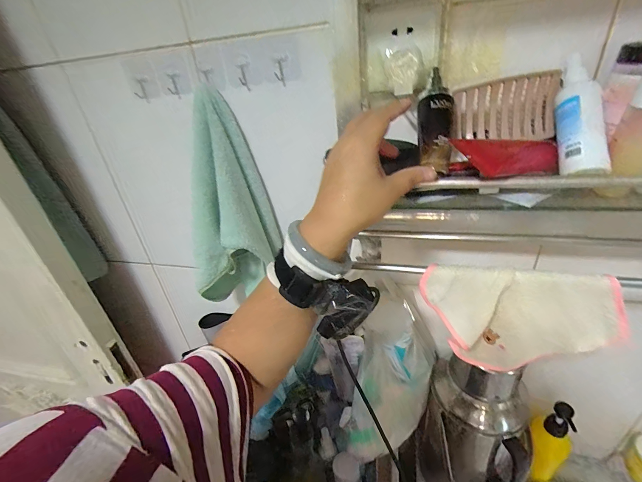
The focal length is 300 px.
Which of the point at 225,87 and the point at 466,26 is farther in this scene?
the point at 225,87

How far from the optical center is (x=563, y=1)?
1.058 ft

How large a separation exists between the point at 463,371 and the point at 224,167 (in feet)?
1.652

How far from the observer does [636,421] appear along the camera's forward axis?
22.78 inches

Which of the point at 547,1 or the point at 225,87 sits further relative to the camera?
the point at 225,87

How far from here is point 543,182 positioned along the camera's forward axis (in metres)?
0.306

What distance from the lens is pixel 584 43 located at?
0.335 meters

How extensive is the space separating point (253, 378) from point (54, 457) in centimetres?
18.5

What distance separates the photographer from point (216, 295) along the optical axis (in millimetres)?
595

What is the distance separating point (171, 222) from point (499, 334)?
0.729 meters

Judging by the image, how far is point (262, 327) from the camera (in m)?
0.326

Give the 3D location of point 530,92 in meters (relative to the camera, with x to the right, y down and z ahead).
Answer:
(0.230, -0.162, 0.333)

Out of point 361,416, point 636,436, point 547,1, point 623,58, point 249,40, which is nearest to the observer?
point 623,58

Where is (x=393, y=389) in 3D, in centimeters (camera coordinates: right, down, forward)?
(11.8, 24.3, 49.5)

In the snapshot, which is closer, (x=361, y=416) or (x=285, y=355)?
(x=285, y=355)

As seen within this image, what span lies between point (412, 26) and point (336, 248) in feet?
0.909

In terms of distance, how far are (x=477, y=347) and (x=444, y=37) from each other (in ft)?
1.356

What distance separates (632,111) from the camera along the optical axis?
10.74 inches

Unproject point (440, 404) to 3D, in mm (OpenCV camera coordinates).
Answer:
(212, 291, 540)

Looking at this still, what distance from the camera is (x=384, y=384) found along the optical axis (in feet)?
1.596

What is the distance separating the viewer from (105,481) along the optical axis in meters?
0.197

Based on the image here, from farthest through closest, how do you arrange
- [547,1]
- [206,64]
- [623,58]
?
[206,64]
[547,1]
[623,58]

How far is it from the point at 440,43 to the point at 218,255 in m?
0.423
